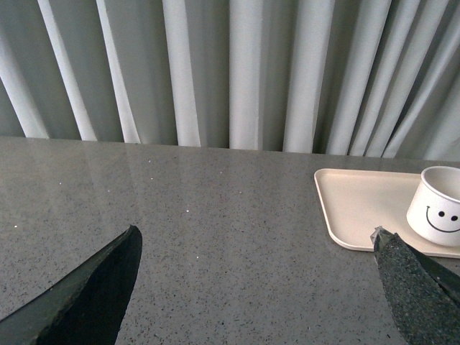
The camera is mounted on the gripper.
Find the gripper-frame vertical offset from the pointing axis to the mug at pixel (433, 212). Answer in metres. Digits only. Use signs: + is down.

0.174

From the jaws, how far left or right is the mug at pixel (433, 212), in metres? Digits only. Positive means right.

0.279

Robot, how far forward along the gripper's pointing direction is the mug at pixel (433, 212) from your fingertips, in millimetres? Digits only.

243

